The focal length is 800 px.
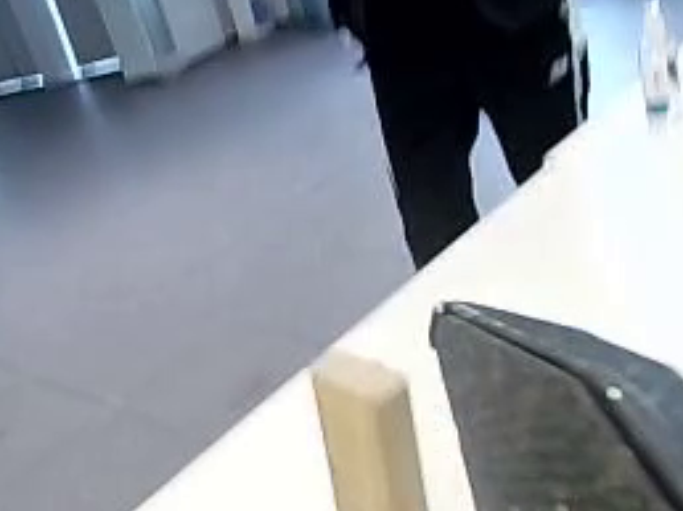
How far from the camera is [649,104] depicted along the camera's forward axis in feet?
3.657

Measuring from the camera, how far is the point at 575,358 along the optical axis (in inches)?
2.97

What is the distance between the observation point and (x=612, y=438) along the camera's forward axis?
0.222 ft

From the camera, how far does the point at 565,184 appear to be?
99.0 cm

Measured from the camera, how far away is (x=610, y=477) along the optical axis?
67 mm

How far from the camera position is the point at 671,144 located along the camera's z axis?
102.1cm
